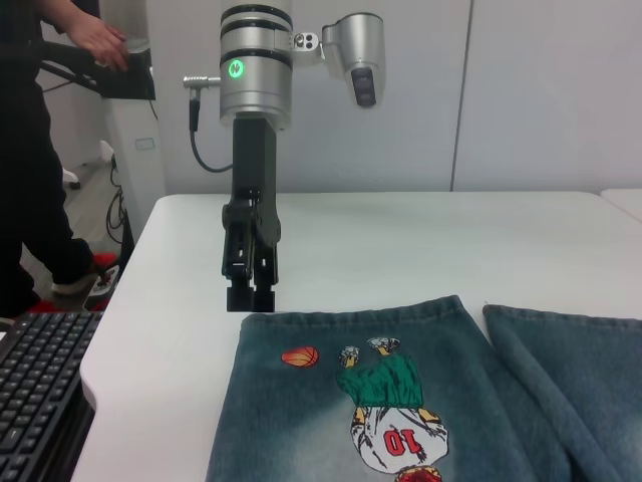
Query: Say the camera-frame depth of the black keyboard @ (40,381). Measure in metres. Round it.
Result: 0.72 metres
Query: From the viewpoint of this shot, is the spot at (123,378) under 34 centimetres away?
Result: no
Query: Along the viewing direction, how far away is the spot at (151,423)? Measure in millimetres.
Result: 393 millimetres
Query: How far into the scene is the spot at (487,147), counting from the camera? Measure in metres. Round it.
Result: 0.85 metres
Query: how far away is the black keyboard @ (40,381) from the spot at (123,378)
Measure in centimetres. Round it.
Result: 35 centimetres
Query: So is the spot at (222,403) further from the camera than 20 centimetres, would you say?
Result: yes
